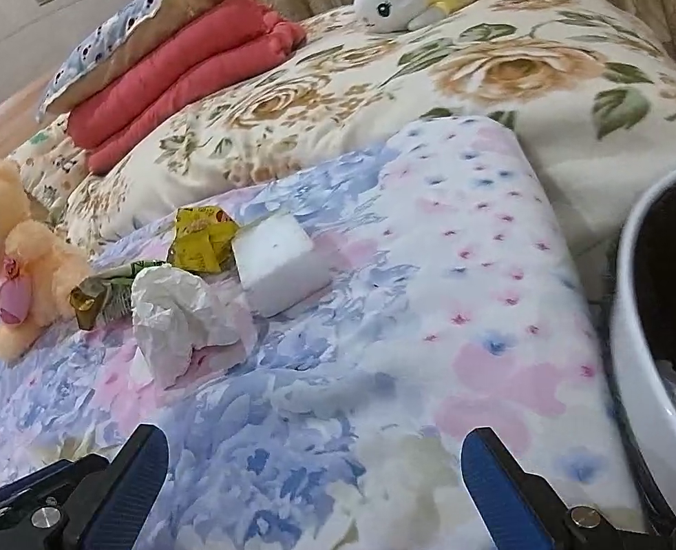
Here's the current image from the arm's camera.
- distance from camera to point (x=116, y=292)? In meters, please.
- 0.331 m.
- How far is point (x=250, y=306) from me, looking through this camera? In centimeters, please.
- 27.8 cm.
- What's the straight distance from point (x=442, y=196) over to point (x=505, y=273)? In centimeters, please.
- 9.2 cm.
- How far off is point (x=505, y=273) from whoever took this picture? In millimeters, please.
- 205 mm.
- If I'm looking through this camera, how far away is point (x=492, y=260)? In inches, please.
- 8.5 in.
